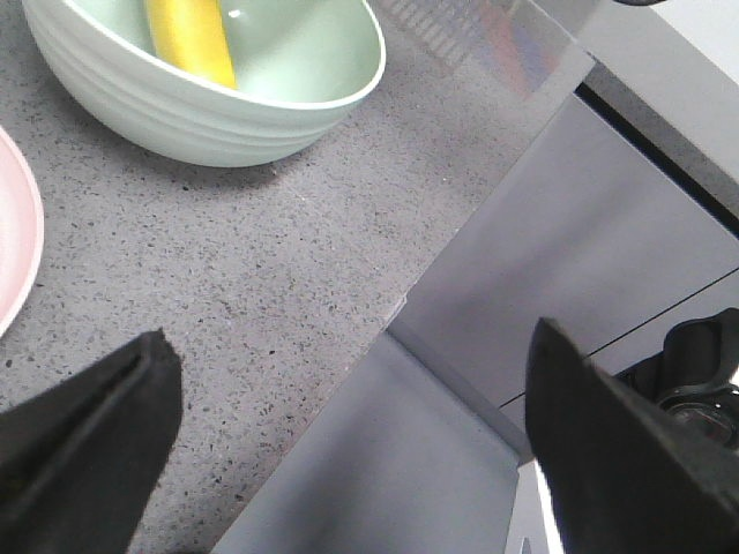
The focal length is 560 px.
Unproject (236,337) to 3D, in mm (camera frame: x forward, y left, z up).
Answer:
(288, 68, -44)

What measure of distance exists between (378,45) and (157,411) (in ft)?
0.93

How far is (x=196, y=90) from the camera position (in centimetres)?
23.8

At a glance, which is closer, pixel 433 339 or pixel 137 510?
pixel 137 510

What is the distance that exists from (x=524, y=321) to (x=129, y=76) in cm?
98.8

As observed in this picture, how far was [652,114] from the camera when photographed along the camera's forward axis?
825mm

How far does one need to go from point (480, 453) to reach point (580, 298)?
45.1 centimetres

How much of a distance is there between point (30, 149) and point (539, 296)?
0.93m

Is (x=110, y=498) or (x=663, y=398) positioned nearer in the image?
(x=110, y=498)

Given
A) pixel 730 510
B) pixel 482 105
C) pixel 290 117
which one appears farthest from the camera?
pixel 482 105

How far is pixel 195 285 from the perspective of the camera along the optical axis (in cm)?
29.4

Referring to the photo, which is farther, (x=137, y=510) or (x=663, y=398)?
(x=663, y=398)

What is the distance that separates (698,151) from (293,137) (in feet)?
2.43

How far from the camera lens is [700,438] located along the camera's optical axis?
75mm

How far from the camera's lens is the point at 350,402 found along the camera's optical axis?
1.17 m

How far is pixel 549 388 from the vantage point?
0.337 feet

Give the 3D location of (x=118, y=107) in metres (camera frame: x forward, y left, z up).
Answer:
(0.262, 0.116, 0.066)

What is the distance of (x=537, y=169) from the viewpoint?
935 mm

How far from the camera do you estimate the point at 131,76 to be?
0.24m

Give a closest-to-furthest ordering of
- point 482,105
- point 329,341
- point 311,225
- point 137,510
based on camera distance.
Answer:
1. point 137,510
2. point 329,341
3. point 311,225
4. point 482,105

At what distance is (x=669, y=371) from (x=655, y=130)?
1.706 ft

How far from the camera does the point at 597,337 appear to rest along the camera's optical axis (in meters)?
1.05

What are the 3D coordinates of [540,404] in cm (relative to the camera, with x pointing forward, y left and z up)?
(10.5, -3.1, -2.8)
